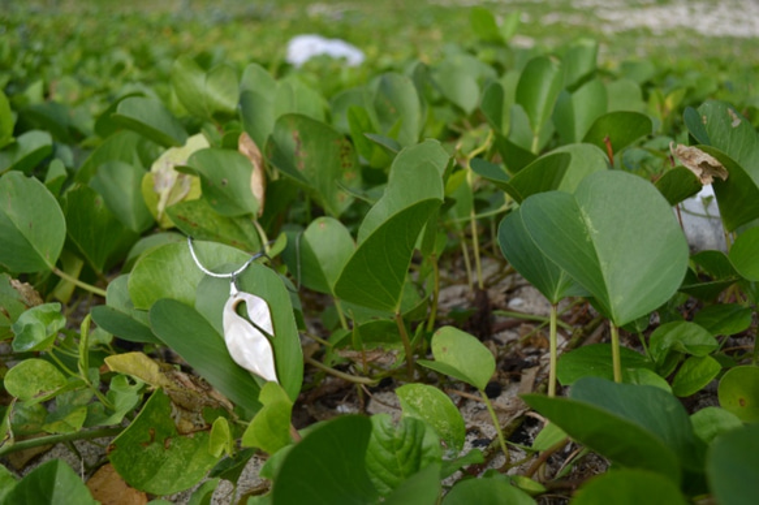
Is the glossy green leaf at pixel [612, 241] more than 4.9 inches in width? Yes or no? No.
What would you say the width of the pendant necklace is? Round it. 1 inch.
Tell me the distance between the camera and the withered leaf at pixel [699, 163]. Round it. 23 inches.
Report the point-to-point distance between the withered leaf at pixel [699, 163] and the pendant necklace at pixel [242, 328]. Round it. 10 inches.
